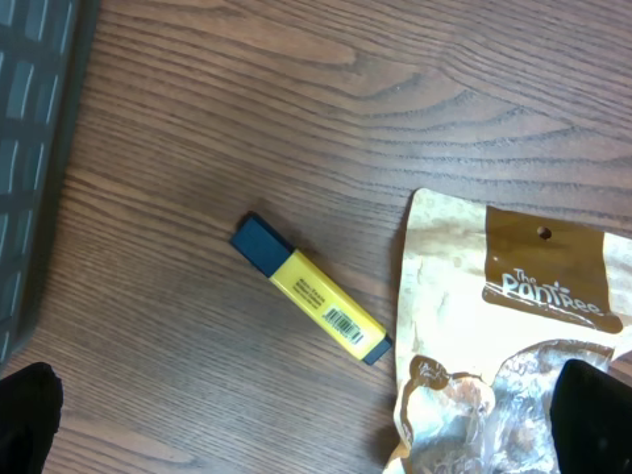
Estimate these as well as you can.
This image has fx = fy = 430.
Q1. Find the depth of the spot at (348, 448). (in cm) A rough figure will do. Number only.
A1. 28

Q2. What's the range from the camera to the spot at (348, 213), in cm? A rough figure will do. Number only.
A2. 26

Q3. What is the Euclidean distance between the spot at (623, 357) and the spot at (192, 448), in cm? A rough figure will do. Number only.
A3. 28

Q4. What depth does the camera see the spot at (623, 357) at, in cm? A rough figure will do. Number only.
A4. 27

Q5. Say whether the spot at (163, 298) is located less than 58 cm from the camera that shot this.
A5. yes

